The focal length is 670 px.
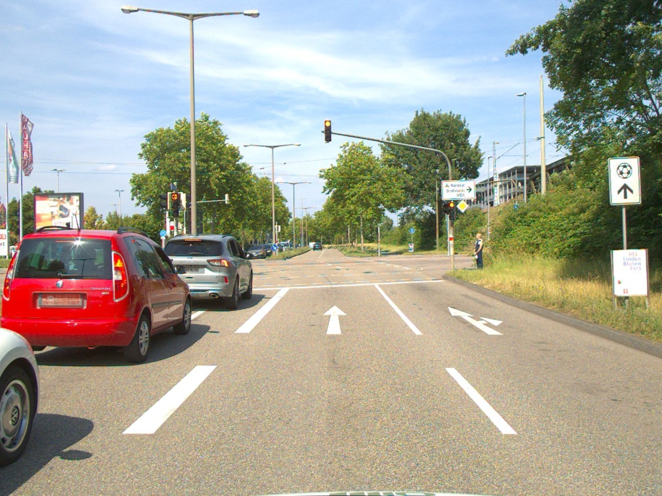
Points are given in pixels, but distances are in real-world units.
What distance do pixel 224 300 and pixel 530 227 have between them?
2030cm

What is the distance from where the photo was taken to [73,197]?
5151 centimetres

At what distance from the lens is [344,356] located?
901 cm

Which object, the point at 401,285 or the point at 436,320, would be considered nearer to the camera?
the point at 436,320

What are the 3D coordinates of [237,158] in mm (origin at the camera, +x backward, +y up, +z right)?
(-67600, 8616, -9459)

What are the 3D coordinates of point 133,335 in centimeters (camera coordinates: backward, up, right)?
(-814, -100, -238)

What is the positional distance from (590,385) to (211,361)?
4.59 m

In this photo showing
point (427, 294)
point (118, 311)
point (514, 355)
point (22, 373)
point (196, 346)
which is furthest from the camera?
point (427, 294)

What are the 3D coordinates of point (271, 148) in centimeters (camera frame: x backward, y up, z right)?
(-6252, 890, -555)

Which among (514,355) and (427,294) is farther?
(427,294)

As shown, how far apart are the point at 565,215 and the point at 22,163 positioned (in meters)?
45.0

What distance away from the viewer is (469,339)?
1065 cm

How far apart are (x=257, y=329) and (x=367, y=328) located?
1.98m

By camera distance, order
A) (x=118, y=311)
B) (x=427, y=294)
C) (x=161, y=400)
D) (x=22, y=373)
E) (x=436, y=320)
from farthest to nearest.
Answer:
(x=427, y=294)
(x=436, y=320)
(x=118, y=311)
(x=161, y=400)
(x=22, y=373)

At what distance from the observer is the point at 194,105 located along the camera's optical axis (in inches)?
1041

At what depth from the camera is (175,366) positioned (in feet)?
27.1

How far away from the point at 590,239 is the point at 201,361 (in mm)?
18586

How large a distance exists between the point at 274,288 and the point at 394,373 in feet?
46.7

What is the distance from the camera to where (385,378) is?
7558mm

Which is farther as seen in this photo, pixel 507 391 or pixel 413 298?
pixel 413 298

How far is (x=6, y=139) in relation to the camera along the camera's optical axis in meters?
60.9

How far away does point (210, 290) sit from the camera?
14430 millimetres

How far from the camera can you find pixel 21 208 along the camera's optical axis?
67176 mm
